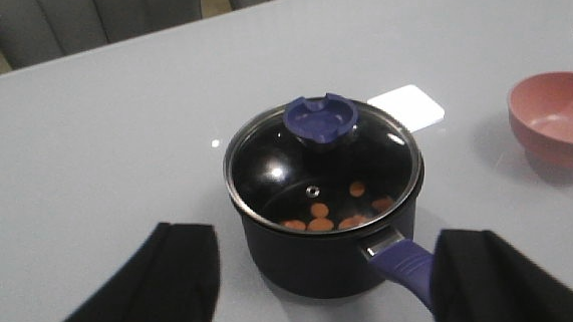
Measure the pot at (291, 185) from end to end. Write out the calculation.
Actual size ~ 17.1 cm
Opposite edges: (298, 98), (366, 289)
Size in the image = sqrt((366 - 298)**2 + (289 - 98)**2) = 203 px
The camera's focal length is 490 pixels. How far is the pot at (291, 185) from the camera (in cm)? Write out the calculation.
Depth = focal length * actual size / size in the image = 490 * 17.1 / 203 = 41.3 cm
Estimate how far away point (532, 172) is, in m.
0.520
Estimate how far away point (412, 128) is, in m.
0.596
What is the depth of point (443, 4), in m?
0.866
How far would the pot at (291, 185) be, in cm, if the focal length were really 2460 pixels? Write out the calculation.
Depth = focal length * actual size / size in the image = 2460 * 17.1 / 203 = 207.2 cm
